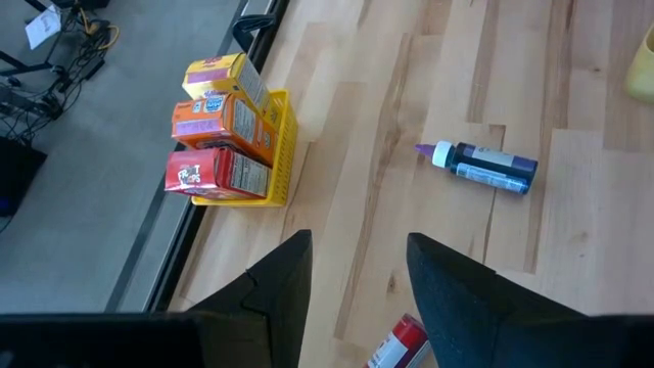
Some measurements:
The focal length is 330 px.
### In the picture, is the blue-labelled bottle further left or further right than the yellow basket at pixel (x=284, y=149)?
Right.

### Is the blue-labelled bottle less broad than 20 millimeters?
No.

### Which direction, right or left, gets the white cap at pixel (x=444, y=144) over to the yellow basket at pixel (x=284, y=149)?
Left.

